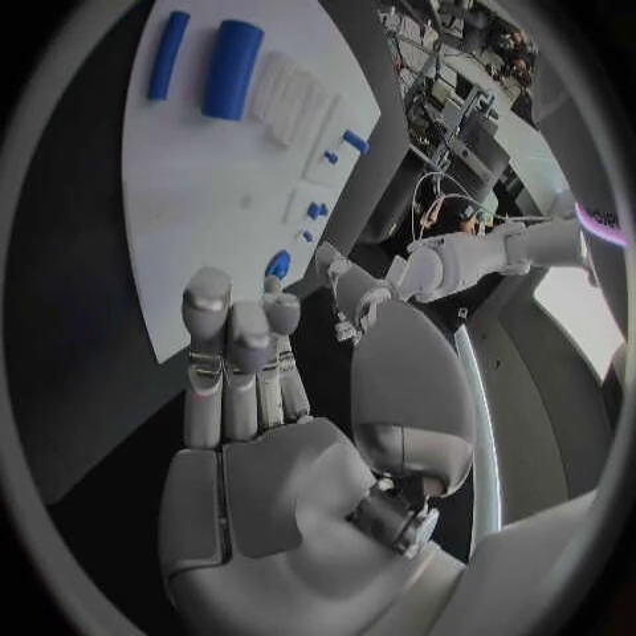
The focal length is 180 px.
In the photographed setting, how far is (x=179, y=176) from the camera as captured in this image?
107 mm

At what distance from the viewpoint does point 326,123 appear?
0.184m

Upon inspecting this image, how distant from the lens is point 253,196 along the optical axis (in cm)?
18.9

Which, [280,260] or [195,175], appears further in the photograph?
[280,260]

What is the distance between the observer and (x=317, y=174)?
249 mm

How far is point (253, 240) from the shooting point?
0.242m

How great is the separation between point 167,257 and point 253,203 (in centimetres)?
11.4

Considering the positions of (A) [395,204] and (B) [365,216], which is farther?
(A) [395,204]

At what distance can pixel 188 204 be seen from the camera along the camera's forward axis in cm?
12.7

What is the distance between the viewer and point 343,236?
0.594 metres

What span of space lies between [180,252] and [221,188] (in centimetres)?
6.6

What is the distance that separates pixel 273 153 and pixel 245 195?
51mm

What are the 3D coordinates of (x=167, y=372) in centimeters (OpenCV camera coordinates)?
(-26.0, 8.1, 24.8)

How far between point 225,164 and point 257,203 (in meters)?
0.069

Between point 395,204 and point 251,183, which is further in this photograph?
point 395,204

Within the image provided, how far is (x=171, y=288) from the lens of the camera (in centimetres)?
15.9

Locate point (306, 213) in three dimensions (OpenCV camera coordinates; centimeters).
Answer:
(-1.2, -15.4, 31.1)
